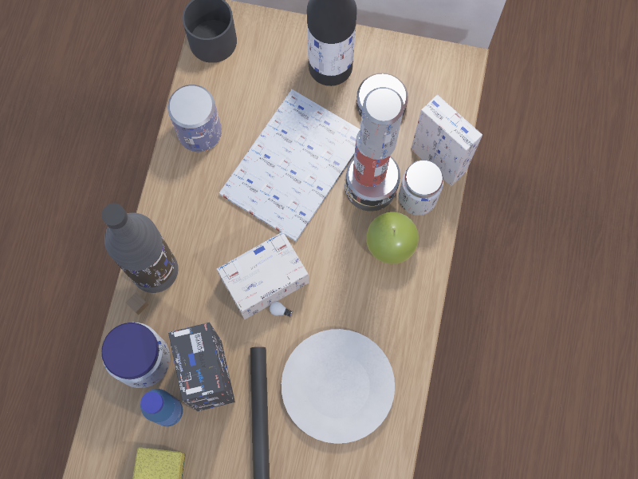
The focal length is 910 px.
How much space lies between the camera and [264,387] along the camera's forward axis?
4.538ft

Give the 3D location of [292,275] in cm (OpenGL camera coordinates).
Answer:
(-4.1, -5.4, -138.8)

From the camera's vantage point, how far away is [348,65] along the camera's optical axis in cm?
149.6

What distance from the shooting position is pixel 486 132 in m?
2.301

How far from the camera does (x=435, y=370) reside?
213.9 cm

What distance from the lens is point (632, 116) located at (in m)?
2.312

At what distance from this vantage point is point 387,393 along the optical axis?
1.389 metres

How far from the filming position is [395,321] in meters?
1.432

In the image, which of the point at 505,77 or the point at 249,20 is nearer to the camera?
the point at 249,20

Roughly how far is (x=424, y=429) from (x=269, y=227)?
844mm

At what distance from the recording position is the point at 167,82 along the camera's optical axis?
92.09 inches

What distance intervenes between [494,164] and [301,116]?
35.28 inches

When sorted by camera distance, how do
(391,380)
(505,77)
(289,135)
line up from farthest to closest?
1. (505,77)
2. (289,135)
3. (391,380)

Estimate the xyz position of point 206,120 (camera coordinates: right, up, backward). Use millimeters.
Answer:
(-175, 184, -1408)

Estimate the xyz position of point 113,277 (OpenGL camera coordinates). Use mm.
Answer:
(-498, -92, -2201)

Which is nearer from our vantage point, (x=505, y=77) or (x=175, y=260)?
(x=175, y=260)

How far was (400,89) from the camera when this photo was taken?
1.501 metres

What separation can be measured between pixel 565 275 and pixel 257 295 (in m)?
1.073

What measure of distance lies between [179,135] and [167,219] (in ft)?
0.451

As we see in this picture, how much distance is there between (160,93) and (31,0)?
17.46 inches

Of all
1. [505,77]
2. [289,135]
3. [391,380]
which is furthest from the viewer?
[505,77]

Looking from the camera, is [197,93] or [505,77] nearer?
[197,93]

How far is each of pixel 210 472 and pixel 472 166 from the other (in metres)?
1.186
